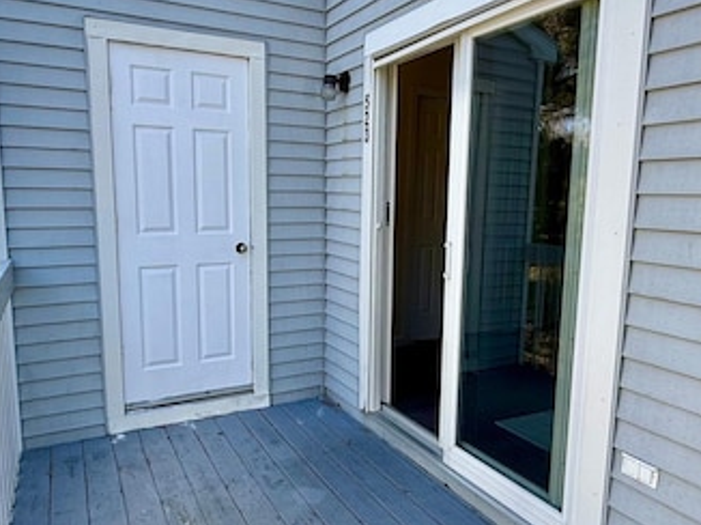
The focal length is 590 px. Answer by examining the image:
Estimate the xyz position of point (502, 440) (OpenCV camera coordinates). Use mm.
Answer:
(668, 781, 2561)

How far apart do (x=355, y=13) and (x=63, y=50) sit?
1537mm

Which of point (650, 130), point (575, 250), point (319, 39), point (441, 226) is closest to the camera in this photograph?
point (650, 130)

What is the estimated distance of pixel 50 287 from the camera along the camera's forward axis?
3062 mm

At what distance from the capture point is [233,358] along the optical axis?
3.58m

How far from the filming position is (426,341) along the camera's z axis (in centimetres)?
515

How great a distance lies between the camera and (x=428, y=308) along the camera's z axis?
5204mm

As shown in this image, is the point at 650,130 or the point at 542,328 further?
the point at 542,328

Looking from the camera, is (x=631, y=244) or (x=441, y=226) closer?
(x=631, y=244)

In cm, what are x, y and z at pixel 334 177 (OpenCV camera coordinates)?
(-10, -52, 360)

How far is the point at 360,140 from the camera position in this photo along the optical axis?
10.8 feet

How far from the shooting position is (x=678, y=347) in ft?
5.55

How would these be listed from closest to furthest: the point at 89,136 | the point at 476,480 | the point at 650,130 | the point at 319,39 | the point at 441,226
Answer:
the point at 650,130 < the point at 476,480 < the point at 89,136 < the point at 319,39 < the point at 441,226

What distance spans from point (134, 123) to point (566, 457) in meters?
2.63

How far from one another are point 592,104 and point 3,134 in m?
2.65

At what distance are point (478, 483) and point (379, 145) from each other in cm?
175

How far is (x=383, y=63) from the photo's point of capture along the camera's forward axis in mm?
3072

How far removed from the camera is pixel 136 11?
311 centimetres

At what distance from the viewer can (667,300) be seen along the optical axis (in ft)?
5.63

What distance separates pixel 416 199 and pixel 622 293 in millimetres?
3386

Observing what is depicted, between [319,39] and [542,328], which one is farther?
[319,39]

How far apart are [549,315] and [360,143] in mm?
1553

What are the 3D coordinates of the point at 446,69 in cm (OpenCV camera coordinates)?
(82, -164, 502)
